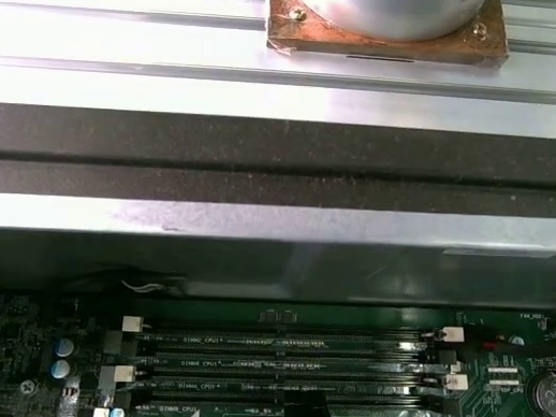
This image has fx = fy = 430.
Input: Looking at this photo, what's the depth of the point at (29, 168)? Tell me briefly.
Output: About 6.2cm.
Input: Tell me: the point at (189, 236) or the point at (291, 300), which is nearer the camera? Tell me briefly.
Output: The point at (189, 236), by the look of it.
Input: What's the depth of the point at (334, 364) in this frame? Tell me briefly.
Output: It's 19.3cm away.
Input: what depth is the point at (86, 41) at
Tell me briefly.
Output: 26.8cm.
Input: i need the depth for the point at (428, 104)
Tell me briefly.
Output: Looks like 26.9cm.
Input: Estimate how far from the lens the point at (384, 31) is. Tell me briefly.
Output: Approximately 26.3cm.
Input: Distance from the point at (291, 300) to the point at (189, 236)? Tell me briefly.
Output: About 14.2cm apart.
